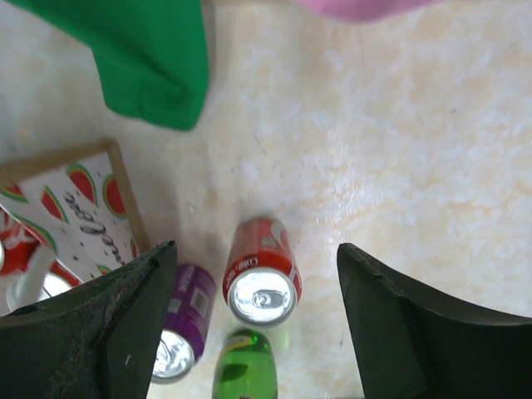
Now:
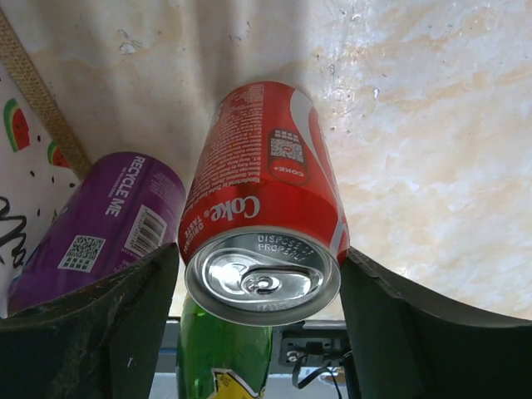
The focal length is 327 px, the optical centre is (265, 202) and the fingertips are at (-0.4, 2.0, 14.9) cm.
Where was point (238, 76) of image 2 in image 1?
[245, 218]
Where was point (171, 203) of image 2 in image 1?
[209, 289]
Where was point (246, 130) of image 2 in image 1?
[251, 238]
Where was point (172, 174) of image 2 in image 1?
[209, 276]
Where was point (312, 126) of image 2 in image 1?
[283, 237]
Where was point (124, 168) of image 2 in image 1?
[185, 271]
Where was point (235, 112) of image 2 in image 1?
[244, 232]
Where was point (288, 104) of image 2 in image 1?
[270, 227]
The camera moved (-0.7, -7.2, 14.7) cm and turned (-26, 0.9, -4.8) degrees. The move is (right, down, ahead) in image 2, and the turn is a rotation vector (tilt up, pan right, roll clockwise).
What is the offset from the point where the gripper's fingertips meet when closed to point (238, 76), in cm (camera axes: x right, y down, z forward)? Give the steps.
Same point in image 1: (245, 218)
Lens distortion: small, but there's too little parallax to triangulate reliably
Estimated depth ≈ 18.2 cm
Right of the camera = (x - centre x) · depth / focal length = (238 - 265) · 18.2 / 327 = -1.5 cm
Down from the camera = (y - centre y) · depth / focal length = (76 - 202) · 18.2 / 327 = -7.0 cm
Offset = (right, down, depth) - fingertips = (-1.5, -7.0, 18.2) - (-0.4, 2.0, 14.9) = (-1.1, -9.0, 3.3) cm
Between the fingers? no
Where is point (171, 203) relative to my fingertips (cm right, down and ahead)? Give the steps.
Same point in image 1: (209, 289)
Lens distortion: small
Corrected for the turn = (209, 289) rotated by (26, -0.9, 4.8) degrees = (204, 133)
Shift in y = 133 - 203 = -70 px
Pixels from centre = 133 - 202 = -69 px
Depth = (focal length · move down - pixels from centre · move ahead) / shift = (327 · (-7.2) - (-69) · 14.7) / (-70) = (-2354.4 - (-1014.3)) / (-70) = -1340.1 / (-70) = 19.1 cm
Right of the camera = (x - centre x) · depth / focal length = (171 - 265) · 19.1 / 327 = -5.5 cm
Down from the camera = (y - centre y) · depth / focal length = (203 - 202) · 19.1 / 327 = 0.1 cm
Offset = (right, down, depth) - fingertips = (-5.5, 0.1, 19.1) - (-0.4, 2.0, 14.9) = (-5.1, -1.9, 4.2) cm
Between the fingers? no
